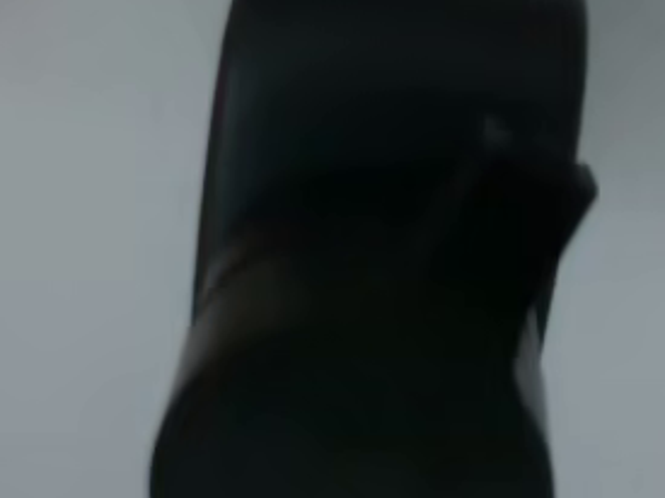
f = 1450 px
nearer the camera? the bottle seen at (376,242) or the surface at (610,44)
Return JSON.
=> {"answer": "bottle seen at (376,242)"}
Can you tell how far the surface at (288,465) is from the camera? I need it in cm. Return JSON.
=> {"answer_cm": 10.9}
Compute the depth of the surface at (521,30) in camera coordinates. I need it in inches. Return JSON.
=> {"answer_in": 5.3}
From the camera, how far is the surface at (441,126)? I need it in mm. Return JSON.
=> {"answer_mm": 133}
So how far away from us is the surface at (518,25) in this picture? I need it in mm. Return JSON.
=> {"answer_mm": 135}
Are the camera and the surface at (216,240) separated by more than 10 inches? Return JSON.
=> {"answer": false}
